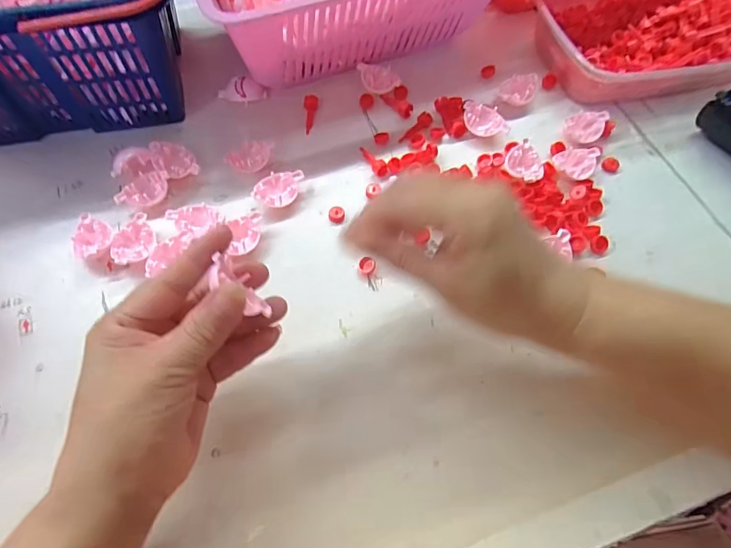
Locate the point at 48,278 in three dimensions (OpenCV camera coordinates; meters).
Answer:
(-0.224, 0.003, 0.287)

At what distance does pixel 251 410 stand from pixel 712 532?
2.361 ft

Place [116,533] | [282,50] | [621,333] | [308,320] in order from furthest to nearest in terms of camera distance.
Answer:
[282,50] → [308,320] → [621,333] → [116,533]

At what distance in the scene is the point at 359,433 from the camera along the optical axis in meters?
0.263

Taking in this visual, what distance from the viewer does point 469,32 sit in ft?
1.376

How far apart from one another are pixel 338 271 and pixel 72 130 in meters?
0.255

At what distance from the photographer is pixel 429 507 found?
0.820 ft

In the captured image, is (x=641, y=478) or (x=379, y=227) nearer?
(x=379, y=227)

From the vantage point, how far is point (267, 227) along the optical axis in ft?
1.039

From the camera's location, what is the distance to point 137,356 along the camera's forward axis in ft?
0.608

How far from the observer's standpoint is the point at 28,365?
262 millimetres

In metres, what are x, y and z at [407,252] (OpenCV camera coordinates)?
(0.020, -0.011, 0.215)

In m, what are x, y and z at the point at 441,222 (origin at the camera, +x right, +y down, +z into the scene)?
(0.035, -0.024, 0.206)

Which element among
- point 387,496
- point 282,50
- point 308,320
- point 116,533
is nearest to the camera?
point 116,533

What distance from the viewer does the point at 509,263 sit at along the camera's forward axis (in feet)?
0.666

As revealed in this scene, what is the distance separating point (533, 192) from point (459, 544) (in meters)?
0.246

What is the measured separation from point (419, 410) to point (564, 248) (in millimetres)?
155

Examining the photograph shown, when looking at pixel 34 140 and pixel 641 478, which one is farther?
pixel 34 140

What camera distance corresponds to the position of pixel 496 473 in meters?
0.262

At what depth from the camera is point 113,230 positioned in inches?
11.79

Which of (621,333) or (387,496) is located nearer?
(621,333)

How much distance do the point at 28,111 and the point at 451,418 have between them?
381mm

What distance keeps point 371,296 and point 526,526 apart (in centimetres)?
16.2
